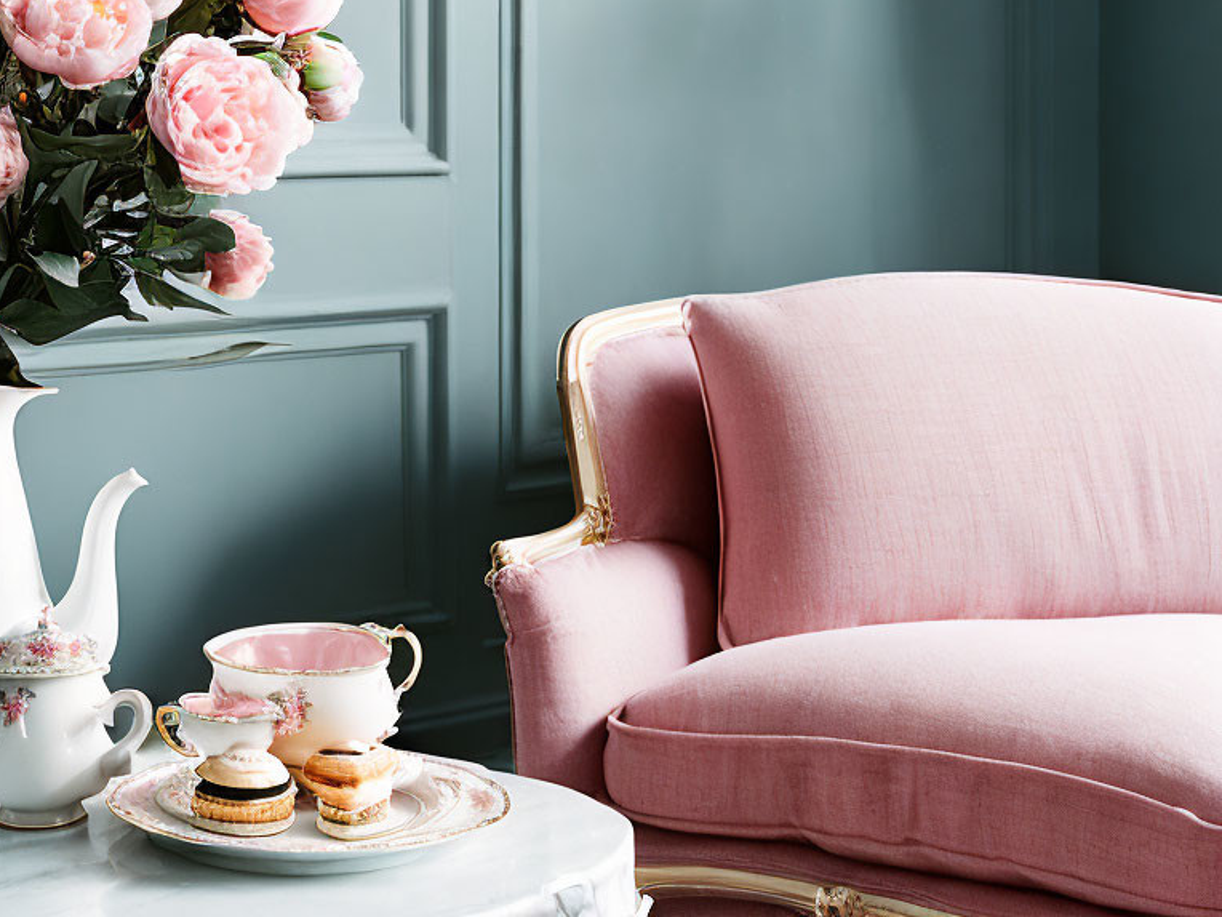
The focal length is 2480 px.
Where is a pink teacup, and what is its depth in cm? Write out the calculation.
Location: (315, 680)
Edge pixels: (211, 664), (407, 690)
Apparent size = sqrt((407 - 211)^2 + (690 - 664)^2) = 198 px
Real size ≈ 11.8 cm
Distance from the camera = focal length * real size / apparent size = 2480 * 11.8 / 198 = 147.8 cm
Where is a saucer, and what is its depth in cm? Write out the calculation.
Location: (306, 847)
Edge pixels: (120, 818), (504, 815)
Apparent size = sqrt((504 - 120)^2 + (818 - 815)^2) = 384 px
Real size ≈ 22.5 cm
Distance from the camera = focal length * real size / apparent size = 2480 * 22.5 / 384 = 145.3 cm
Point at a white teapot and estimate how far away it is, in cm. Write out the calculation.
Location: (40, 722)
Edge pixels: (8, 631), (77, 821)
Apparent size = sqrt((77 - 8)^2 + (821 - 631)^2) = 202 px
Real size ≈ 12.0 cm
Distance from the camera = focal length * real size / apparent size = 2480 * 12.0 / 202 = 147.3 cm
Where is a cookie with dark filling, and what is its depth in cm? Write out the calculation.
Location: (243, 796)
Edge pixels: (192, 794), (295, 797)
Apparent size = sqrt((295 - 192)^2 + (797 - 794)^2) = 103 px
Real size ≈ 5.9 cm
Distance from the camera = focal length * real size / apparent size = 2480 * 5.9 / 103 = 142.1 cm
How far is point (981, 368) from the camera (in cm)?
219.2
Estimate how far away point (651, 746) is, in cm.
190.0
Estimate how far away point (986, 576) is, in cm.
209.9
